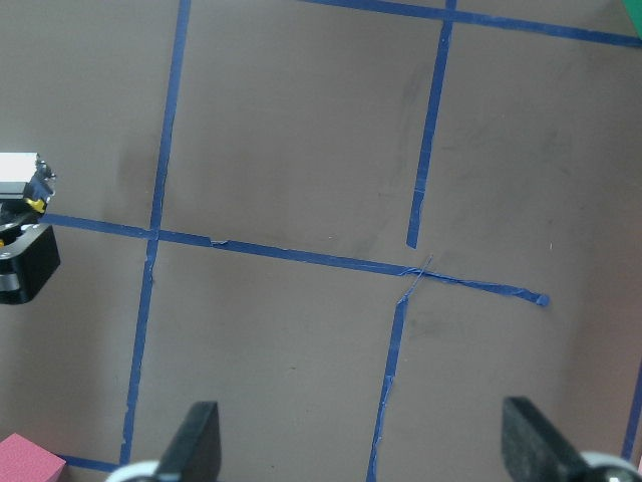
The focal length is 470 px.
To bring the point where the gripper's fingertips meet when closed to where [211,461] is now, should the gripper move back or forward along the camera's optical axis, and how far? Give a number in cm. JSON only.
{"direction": "back", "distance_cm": 2.5}

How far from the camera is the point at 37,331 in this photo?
0.45 m

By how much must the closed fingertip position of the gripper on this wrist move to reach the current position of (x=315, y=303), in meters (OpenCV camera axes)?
(-0.019, 0.000, 0.282)

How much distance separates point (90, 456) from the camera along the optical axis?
1.509 ft

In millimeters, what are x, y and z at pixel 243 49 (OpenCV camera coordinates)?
(-73, -177, 429)

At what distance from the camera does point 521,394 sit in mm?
442

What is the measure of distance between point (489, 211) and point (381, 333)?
152mm

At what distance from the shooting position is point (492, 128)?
16.77 inches

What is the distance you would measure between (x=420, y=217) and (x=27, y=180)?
1.055ft

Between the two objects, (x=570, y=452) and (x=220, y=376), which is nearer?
(x=570, y=452)

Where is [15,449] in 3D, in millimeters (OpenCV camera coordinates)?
(-293, 197, 441)

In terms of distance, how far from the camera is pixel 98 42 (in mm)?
433

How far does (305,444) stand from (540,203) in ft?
1.04

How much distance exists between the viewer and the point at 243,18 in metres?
0.43

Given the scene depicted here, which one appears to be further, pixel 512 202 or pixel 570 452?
pixel 512 202

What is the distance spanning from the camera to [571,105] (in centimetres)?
42.2

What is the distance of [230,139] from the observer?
1.425ft

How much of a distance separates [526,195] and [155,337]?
1.228ft

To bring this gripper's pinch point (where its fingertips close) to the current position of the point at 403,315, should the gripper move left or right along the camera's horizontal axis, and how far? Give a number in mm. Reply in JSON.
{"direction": "right", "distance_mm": 65}

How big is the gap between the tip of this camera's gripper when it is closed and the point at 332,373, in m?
0.29

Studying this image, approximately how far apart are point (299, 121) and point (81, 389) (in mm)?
335

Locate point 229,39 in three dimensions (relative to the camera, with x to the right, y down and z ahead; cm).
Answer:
(-8.6, -18.7, 42.8)

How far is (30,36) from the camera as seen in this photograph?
0.43m

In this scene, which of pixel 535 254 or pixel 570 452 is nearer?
pixel 570 452

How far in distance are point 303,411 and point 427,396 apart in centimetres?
12.0
